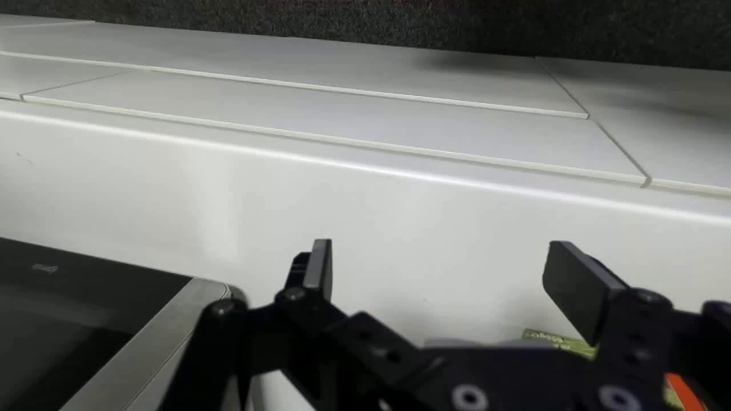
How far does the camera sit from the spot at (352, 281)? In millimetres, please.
344 mm.
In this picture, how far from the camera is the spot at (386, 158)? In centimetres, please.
29.9 cm.
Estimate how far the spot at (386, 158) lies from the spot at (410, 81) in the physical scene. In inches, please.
~8.8 in
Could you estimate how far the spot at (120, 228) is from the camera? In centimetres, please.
The depth is 38.3 cm.
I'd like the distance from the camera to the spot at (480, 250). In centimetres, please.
I'd estimate 30.0 cm.
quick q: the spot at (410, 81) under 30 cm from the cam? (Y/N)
N.
